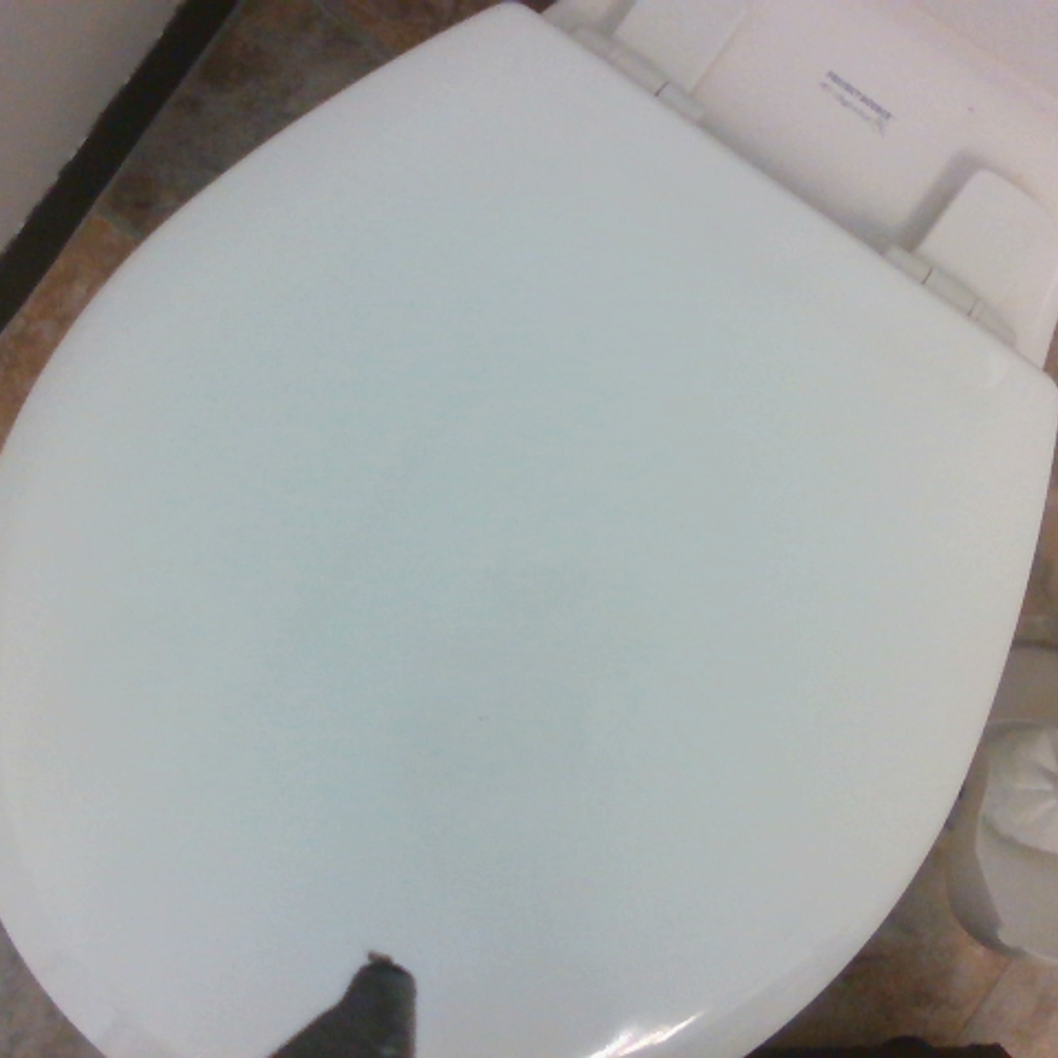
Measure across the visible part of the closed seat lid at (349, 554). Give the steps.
Actual size ~ 28.9 cm
Edge pixels: (58, 349), (876, 926)
Size in the image = sqrt((876 - 58)**2 + (926 - 349)**2) = 1001 px
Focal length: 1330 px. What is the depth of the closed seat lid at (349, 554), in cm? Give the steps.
Distance from the camera = focal length * actual size / size in the image = 1330 * 28.9 / 1001 = 38.4 cm
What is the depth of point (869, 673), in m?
0.39
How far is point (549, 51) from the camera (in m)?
0.42
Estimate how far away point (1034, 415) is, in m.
0.41
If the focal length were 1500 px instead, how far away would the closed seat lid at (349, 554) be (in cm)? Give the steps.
Distance from the camera = focal length * actual size / size in the image = 1500 * 28.9 / 1001 = 43.3 cm
